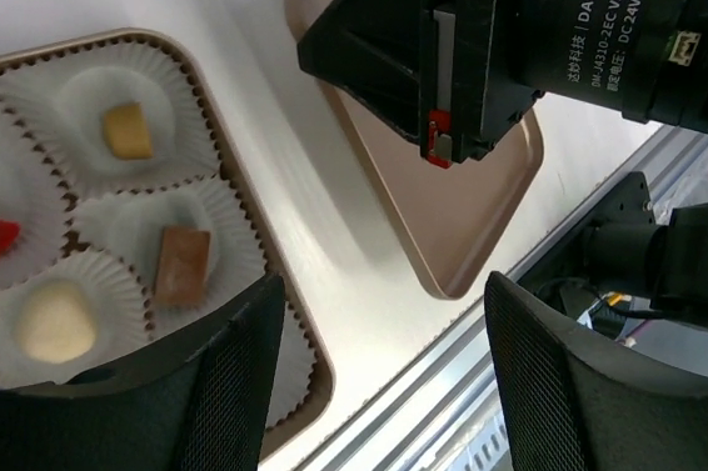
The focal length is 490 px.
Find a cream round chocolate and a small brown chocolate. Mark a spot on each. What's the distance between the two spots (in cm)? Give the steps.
Cream round chocolate: at (56, 329), depth: about 20.0 cm
Small brown chocolate: at (182, 276), depth: about 22.8 cm
Difference in the image plane: about 4.4 cm
Depth difference = 22.8 - 20.0 = 2.8 cm
Distance = sqrt(difference in the image plane^2 + depth difference^2) = sqrt(4.4^2 + 2.8^2) = 5.2 cm
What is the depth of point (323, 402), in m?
0.237
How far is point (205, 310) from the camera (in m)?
0.234
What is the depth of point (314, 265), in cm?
28.7
